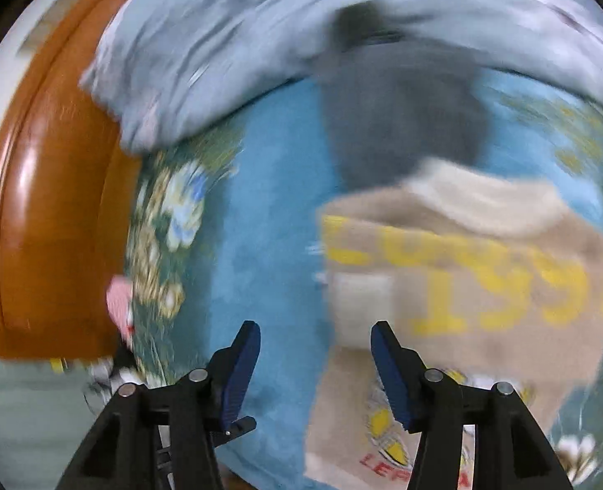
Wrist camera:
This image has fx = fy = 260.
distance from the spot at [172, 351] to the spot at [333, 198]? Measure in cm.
about 51.9 centimetres
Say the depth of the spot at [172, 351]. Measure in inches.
about 20.8 inches
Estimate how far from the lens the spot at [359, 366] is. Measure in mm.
about 276 millimetres
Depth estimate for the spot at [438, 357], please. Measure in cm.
about 21.5 centimetres
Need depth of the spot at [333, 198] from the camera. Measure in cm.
about 33.3 centimetres
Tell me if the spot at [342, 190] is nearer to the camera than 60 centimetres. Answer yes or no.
yes
